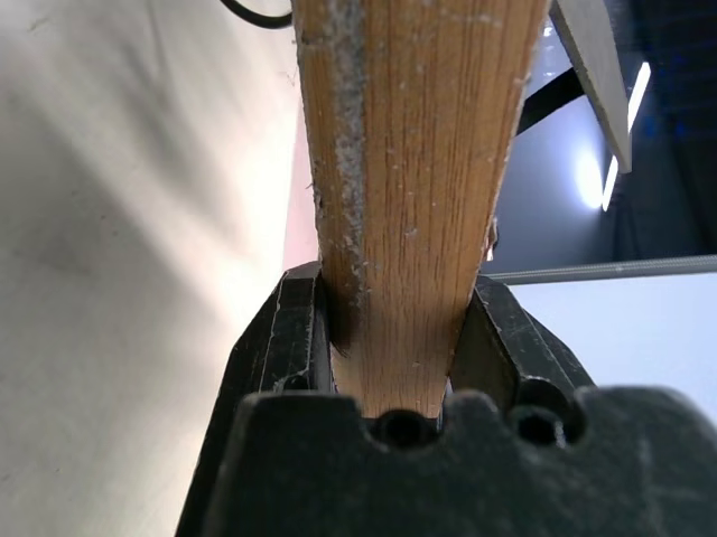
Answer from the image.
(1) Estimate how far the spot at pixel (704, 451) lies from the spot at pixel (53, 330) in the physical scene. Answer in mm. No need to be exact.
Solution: 161 mm
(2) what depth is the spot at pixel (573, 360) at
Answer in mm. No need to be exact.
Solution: 71 mm
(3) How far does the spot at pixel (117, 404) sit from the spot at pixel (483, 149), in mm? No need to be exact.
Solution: 153 mm
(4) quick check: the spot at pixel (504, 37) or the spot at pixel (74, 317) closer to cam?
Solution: the spot at pixel (504, 37)
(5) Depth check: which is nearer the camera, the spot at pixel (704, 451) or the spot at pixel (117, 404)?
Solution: the spot at pixel (704, 451)
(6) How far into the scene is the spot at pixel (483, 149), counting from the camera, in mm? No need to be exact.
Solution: 64 mm
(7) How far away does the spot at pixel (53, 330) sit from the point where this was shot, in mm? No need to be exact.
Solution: 137 mm
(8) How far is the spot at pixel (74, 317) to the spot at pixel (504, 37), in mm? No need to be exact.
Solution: 148 mm
